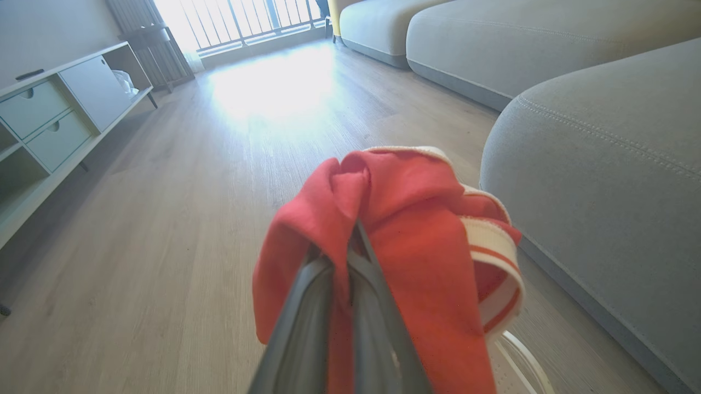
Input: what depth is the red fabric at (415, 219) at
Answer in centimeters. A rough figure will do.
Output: roughly 11 cm
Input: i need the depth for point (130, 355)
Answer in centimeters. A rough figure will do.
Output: roughly 59 cm
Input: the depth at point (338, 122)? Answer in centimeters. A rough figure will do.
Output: roughly 131 cm
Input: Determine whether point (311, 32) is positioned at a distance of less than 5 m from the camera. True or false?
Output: true
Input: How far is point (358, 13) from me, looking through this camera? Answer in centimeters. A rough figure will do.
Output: roughly 198 cm
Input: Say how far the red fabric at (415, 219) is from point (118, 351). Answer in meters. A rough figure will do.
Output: roughly 0.84 m
